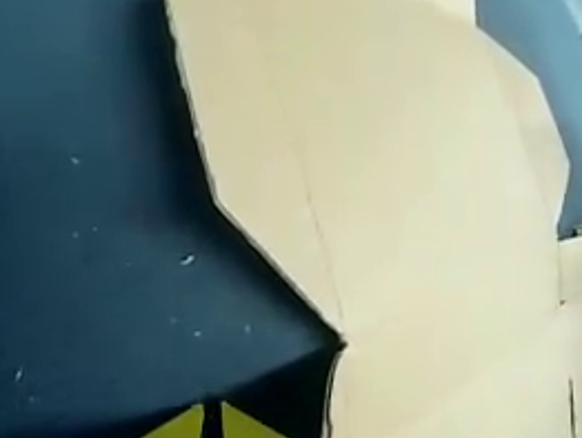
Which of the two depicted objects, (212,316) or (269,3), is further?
(269,3)

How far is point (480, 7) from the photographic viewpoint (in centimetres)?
28.8

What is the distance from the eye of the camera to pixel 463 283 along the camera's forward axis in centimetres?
17.2

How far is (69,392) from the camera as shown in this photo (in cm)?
8.5

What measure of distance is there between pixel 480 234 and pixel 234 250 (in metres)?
0.119

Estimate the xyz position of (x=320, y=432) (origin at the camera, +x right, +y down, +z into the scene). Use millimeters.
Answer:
(10, 58, 119)

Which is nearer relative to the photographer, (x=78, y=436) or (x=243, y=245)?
(x=78, y=436)

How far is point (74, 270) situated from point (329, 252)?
0.070 m

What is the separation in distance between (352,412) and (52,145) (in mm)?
106

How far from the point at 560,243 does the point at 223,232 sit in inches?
8.82

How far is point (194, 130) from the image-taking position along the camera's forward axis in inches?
4.70

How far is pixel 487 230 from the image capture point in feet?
0.636

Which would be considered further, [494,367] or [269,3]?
[494,367]

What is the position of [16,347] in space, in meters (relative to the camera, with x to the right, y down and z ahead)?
(-0.055, 0.026, 0.081)

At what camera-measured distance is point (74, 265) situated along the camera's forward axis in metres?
0.093

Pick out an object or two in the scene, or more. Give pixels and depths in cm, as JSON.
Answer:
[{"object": "cardboard", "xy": [414, 163], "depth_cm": 16.8}]

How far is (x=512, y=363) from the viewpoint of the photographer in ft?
0.624

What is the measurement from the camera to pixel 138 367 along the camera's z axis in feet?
0.315
